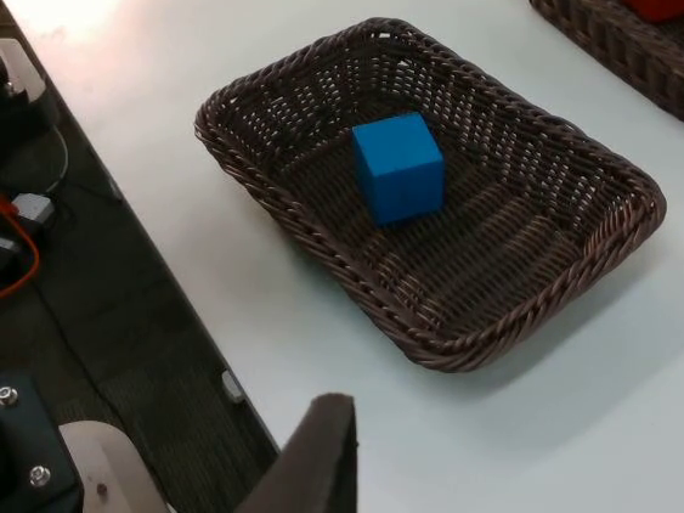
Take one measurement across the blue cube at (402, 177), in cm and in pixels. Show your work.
Actual size: about 7.0 cm
Edge pixels: (388, 118), (412, 217)
Apparent size = sqrt((412 - 388)^2 + (217 - 118)^2) = 102 px
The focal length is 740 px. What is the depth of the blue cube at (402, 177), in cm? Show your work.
Depth = focal length * actual size / apparent size = 740 * 7.0 / 102 = 50.8 cm
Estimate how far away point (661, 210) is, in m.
0.435
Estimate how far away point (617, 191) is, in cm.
46.3
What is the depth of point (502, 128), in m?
0.521
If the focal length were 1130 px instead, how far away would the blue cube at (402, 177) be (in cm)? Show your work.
Depth = focal length * actual size / apparent size = 1130 * 7.0 / 102 = 77.5 cm
